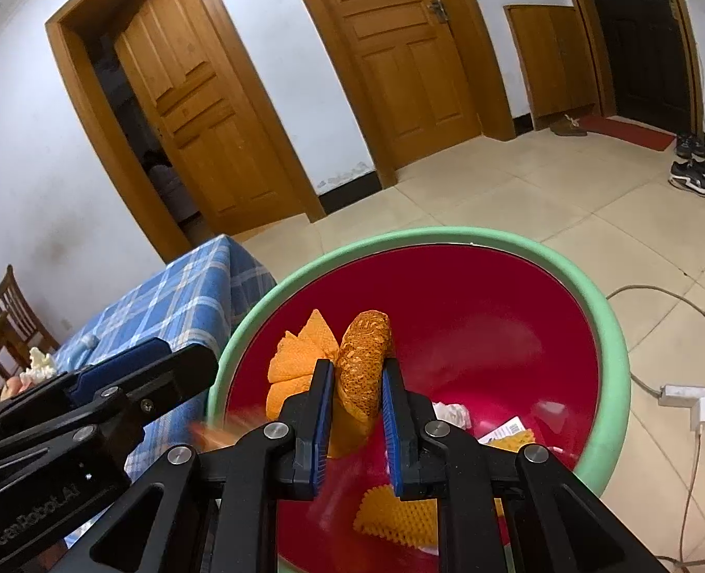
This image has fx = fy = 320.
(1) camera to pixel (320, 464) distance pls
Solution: 7.4 cm
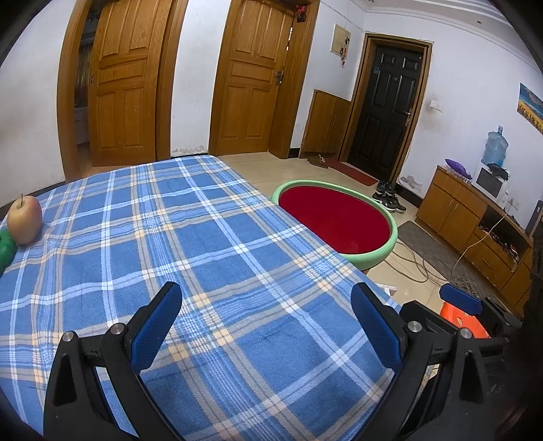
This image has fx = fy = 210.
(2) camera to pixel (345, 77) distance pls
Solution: 205.6 cm
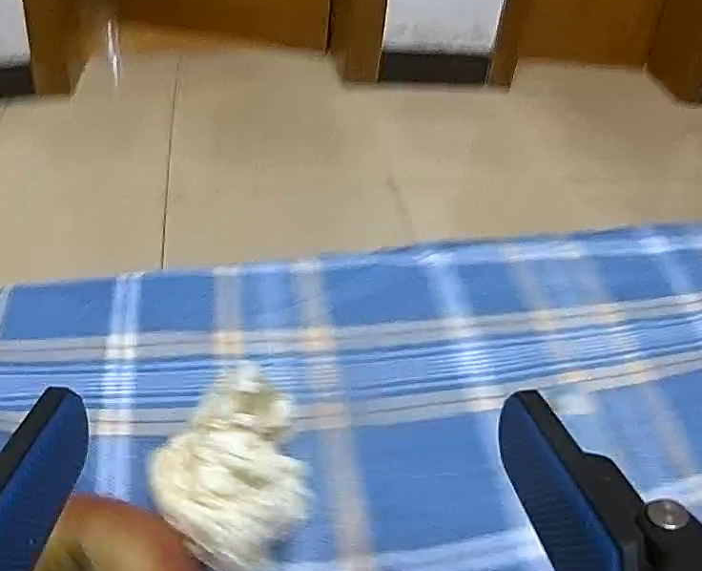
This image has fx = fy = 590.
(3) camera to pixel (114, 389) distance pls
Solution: 22.0 cm
